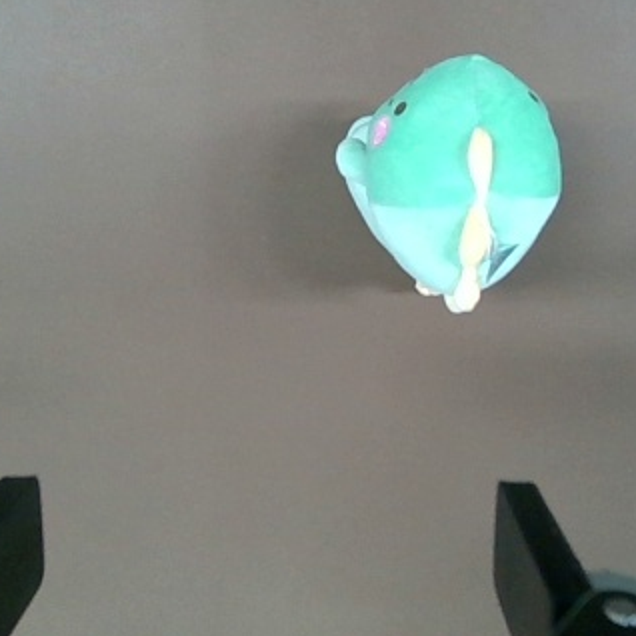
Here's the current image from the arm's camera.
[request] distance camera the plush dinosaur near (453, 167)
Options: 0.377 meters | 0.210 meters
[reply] 0.377 meters
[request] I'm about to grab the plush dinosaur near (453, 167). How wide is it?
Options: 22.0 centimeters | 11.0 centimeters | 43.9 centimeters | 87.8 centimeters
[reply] 11.0 centimeters
